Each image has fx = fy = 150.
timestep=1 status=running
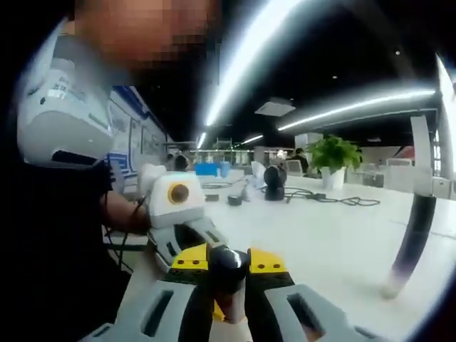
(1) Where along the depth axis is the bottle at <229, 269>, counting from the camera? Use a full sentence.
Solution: From the viewpoint of this photo, the bottle at <229, 269> is 0.09 m away.
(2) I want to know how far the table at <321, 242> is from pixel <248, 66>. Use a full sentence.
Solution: The 3D distance between the table at <321, 242> and pixel <248, 66> comes to 2.86 m.
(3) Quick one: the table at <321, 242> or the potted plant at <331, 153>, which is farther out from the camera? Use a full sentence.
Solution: In terms of distance to the camera, between the potted plant at <331, 153> and the table at <321, 242> the larger belongs to the potted plant.
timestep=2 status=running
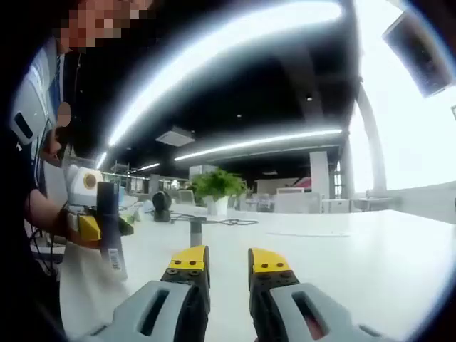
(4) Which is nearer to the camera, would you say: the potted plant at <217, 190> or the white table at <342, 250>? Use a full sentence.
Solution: For the potted plant at <217, 190> versus the white table at <342, 250>, closer to the camera is the white table.
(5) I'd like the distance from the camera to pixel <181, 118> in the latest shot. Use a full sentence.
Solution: In camera coordinates, pixel <181, 118> in the latest shot has a depth of 3.23 m.
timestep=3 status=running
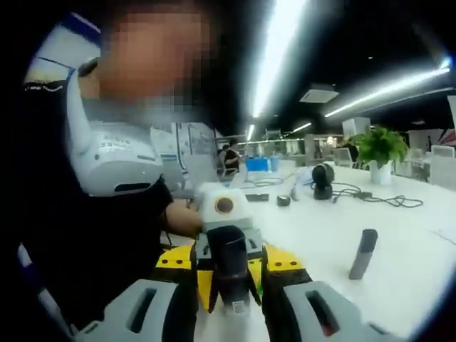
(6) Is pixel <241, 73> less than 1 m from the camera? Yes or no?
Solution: no
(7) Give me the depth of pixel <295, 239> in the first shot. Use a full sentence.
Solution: The estimated depth of pixel <295, 239> in the first shot from the camera is 0.26 m.
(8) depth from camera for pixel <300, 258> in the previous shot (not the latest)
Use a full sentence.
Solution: Looking through the camera, pixel <300, 258> in the previous shot (not the latest) is about 0.26 m away.
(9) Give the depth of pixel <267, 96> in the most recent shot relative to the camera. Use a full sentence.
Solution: The camera is separated from pixel <267, 96> in the most recent shot by 3.62 m.
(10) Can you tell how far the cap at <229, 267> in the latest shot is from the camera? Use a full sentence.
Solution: The cap at <229, 267> in the latest shot appears at a camera distance of 0.10 m.
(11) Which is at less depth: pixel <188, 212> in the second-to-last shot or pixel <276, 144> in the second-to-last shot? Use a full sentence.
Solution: For pixel <188, 212> in the second-to-last shot versus pixel <276, 144> in the second-to-last shot, closer to the camera is pixel <188, 212> in the second-to-last shot.
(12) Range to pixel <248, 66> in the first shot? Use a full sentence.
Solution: Pixel <248, 66> in the first shot lies at roughly 2.19 m from the camera.
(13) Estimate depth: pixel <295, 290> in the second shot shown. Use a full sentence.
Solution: The z-distance from the camera to pixel <295, 290> in the second shot shown is 0.05 m.
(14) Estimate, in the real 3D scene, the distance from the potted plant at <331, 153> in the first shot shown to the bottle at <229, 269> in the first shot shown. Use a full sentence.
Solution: Taking depth into account, the potted plant at <331, 153> in the first shot shown and the bottle at <229, 269> in the first shot shown are 0.79 m apart.
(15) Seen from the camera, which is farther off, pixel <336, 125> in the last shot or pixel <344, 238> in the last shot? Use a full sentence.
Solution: Given pixel <336, 125> in the last shot and pixel <344, 238> in the last shot, the farther one from the lens is pixel <336, 125> in the last shot.
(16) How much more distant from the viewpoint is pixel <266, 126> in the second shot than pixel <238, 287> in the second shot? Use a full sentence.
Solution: Pixel <266, 126> in the second shot is farther from the camera than pixel <238, 287> in the second shot by 3.43 m.
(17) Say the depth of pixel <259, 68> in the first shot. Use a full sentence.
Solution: The camera sees pixel <259, 68> in the first shot at a depth of 2.24 m.
